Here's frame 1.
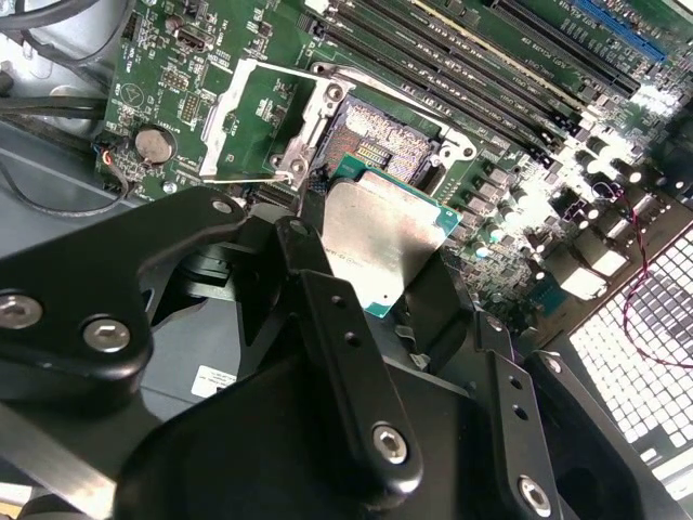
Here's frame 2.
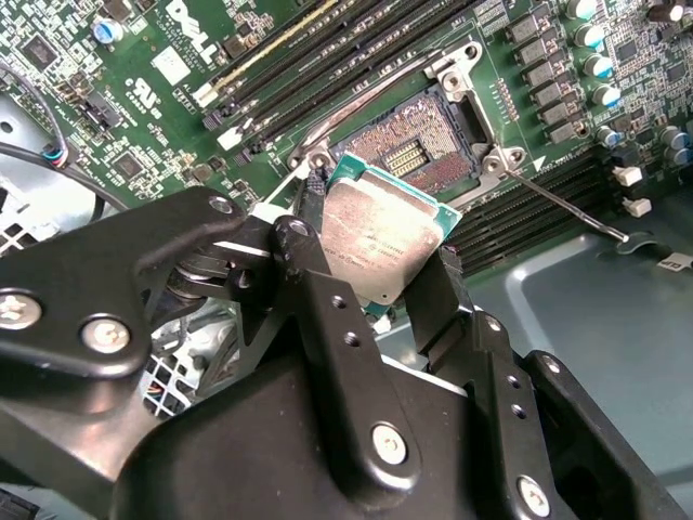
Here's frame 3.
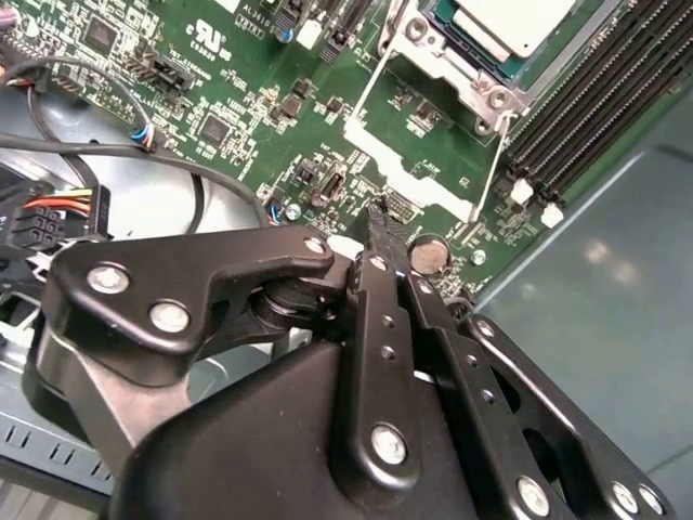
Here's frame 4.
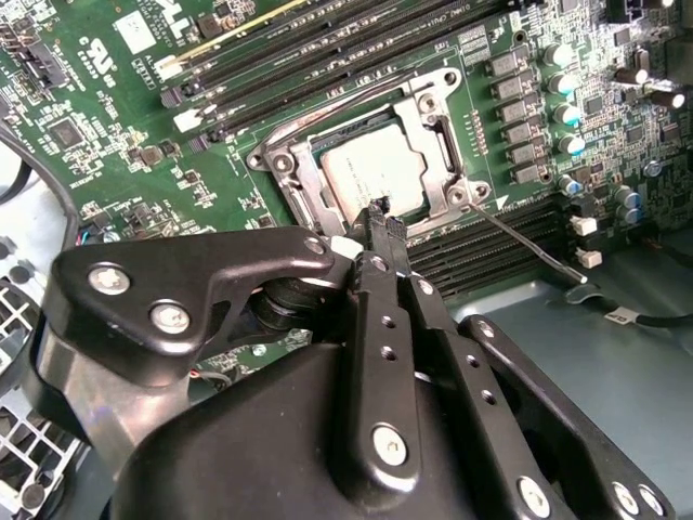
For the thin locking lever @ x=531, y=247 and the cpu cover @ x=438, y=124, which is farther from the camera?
thin locking lever

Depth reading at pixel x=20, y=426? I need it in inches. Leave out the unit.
8.3

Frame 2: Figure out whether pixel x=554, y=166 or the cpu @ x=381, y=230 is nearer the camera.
cpu @ x=381, y=230

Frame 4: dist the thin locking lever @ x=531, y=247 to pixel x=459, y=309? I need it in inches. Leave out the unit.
2.0

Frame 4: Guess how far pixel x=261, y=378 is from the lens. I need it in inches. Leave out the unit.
3.0

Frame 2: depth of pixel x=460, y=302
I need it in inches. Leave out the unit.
5.0

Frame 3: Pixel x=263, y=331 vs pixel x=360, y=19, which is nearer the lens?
pixel x=263, y=331

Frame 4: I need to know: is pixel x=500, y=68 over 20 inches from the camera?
no

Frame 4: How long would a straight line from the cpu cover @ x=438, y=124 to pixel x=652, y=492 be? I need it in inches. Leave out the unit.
6.1

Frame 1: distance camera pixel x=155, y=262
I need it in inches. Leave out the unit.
3.1

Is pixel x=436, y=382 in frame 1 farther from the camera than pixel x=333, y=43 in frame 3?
no

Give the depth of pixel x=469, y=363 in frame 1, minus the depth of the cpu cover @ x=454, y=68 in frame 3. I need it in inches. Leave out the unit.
-2.8

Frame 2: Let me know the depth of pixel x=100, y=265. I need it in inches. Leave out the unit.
2.8

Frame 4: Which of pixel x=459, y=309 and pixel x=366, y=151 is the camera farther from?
pixel x=459, y=309

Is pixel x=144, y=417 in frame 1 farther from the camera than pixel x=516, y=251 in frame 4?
no

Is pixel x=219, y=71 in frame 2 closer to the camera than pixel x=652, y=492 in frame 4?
no

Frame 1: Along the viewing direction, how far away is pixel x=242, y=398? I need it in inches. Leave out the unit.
2.7

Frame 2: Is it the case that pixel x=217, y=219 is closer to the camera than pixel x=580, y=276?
yes

